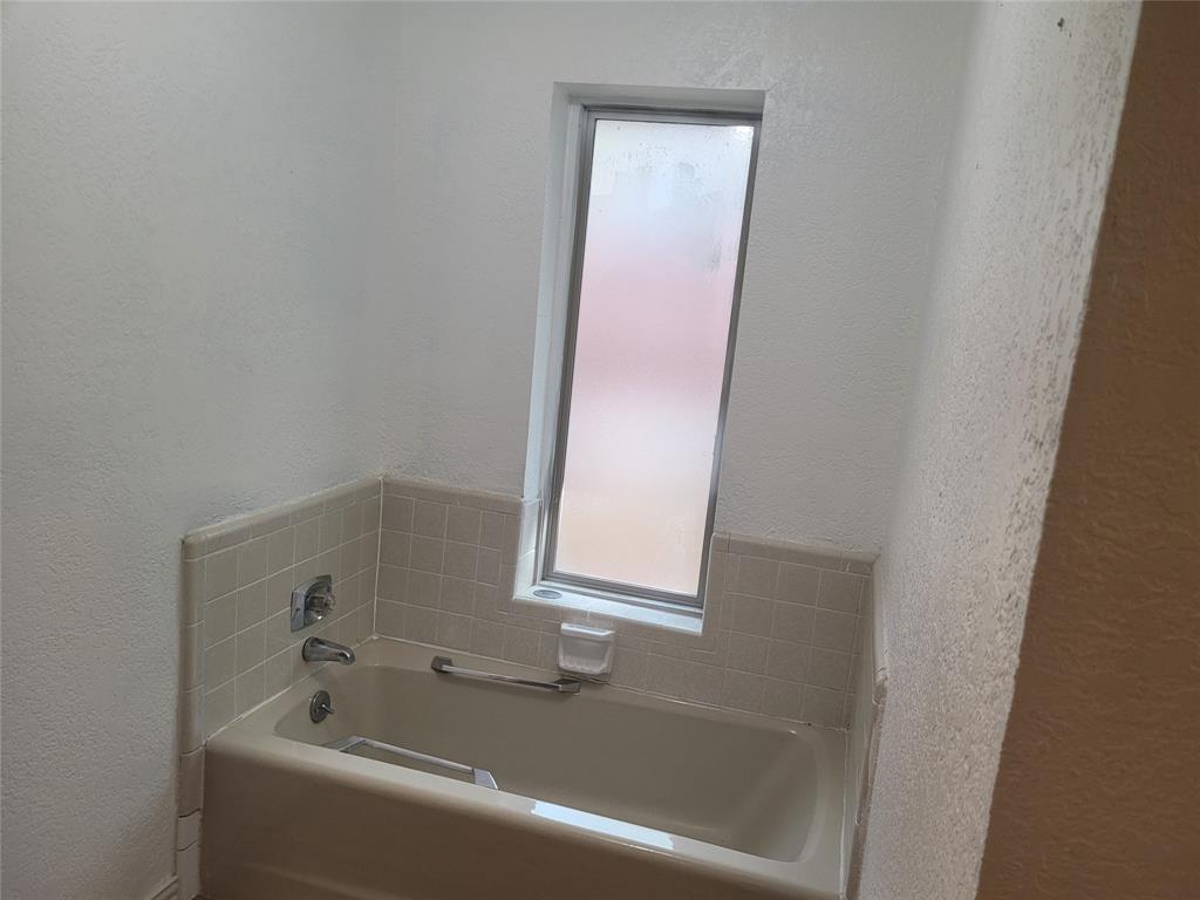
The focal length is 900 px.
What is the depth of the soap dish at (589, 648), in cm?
260.4
